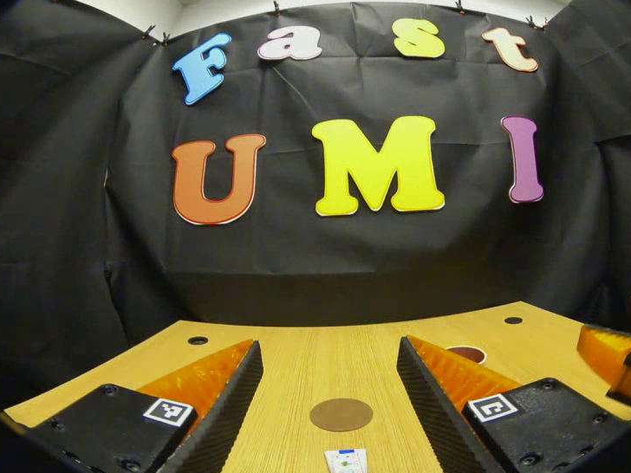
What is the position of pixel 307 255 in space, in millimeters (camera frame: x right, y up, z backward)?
(-21, -54, -709)

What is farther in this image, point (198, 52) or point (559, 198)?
point (198, 52)

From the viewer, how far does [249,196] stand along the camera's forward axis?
0.723m

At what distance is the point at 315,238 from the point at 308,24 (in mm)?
861

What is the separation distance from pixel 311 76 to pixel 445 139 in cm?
44.9

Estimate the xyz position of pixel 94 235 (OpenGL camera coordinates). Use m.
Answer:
(-0.659, -0.001, -0.633)

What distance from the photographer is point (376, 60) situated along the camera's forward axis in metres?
0.693

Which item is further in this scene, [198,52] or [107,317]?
[198,52]

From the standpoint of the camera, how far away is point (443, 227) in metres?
0.672

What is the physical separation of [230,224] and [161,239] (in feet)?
0.735

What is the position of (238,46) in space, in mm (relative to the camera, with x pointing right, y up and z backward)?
(-279, 746, -723)

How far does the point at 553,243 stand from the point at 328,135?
81.6cm

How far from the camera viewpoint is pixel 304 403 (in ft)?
1.202

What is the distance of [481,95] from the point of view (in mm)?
653

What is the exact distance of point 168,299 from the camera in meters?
0.749

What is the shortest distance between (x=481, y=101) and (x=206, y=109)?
86.5 cm

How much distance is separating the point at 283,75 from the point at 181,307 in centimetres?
86.2

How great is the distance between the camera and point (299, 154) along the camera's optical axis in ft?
2.352

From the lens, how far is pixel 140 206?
0.692m

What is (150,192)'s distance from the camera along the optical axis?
0.708 metres
